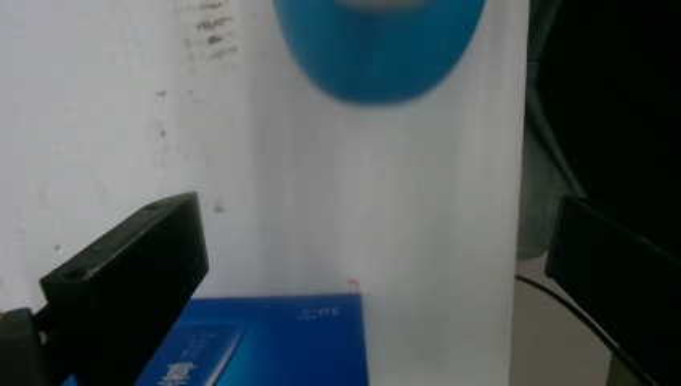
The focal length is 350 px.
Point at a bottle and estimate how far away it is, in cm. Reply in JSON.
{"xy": [378, 49], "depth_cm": 26.3}
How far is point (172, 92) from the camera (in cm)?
27.6
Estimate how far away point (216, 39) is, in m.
0.27
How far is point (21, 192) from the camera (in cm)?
29.9
